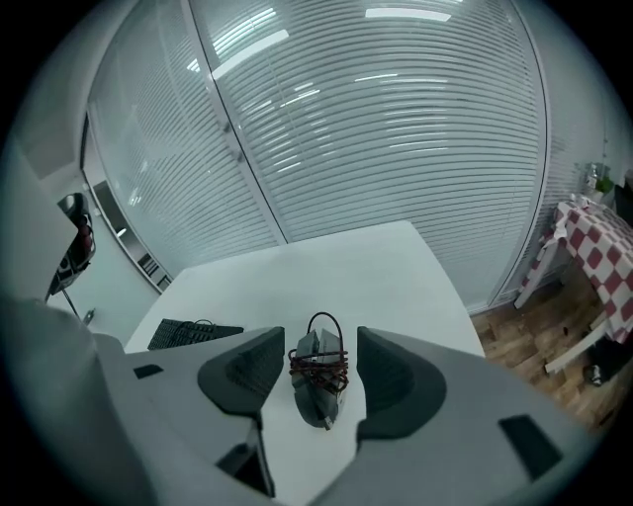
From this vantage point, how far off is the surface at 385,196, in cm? ~41.4 cm.
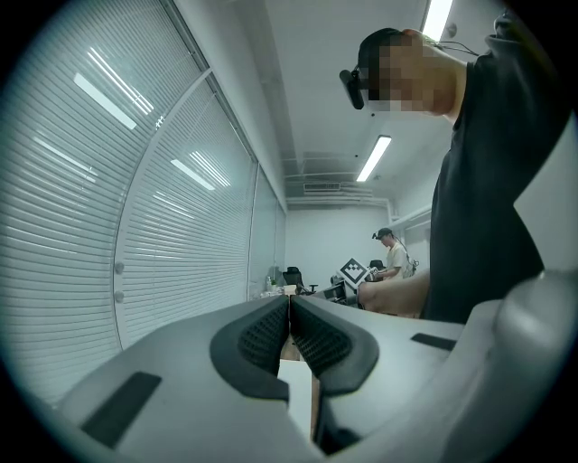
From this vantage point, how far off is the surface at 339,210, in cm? ~401.6 cm.
